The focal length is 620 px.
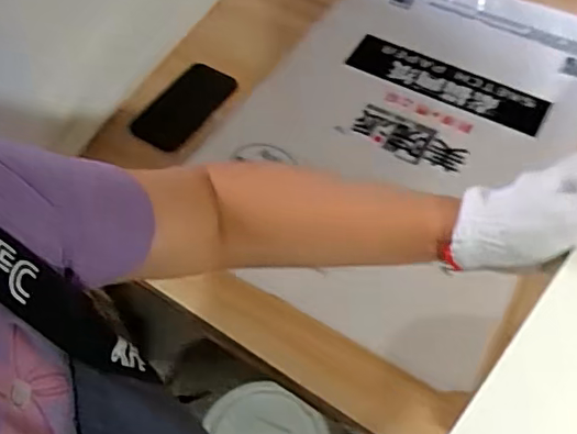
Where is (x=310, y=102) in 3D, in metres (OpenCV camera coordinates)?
(0.030, -0.154, 0.839)

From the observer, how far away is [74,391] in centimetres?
29.6

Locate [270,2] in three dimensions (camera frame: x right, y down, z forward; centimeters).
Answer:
(-2.7, -32.8, 95.5)

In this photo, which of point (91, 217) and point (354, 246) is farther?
point (354, 246)

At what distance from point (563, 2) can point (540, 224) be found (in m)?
0.74

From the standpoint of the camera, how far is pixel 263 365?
0.66 meters

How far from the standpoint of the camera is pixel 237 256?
46.3 cm

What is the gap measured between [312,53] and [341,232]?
52.3cm

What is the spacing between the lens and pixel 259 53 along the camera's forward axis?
897mm

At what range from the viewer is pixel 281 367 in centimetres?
65.1

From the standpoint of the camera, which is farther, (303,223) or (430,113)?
(430,113)

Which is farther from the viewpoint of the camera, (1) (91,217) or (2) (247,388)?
(2) (247,388)

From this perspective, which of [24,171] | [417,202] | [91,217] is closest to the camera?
[24,171]

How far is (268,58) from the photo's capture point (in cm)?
88.9

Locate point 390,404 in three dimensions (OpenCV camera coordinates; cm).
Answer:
(10.3, 18.9, 62.7)

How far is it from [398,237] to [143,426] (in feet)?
0.64

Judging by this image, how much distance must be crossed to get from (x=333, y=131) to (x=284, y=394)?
1.963ft

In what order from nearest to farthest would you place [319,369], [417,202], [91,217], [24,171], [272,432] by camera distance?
[24,171] < [91,217] < [417,202] < [319,369] < [272,432]

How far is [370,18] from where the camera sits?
0.93 metres

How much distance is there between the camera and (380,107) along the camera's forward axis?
83.7 centimetres

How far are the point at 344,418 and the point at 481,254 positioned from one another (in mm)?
307

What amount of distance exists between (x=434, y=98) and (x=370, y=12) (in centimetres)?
18.6

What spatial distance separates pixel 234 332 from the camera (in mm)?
668
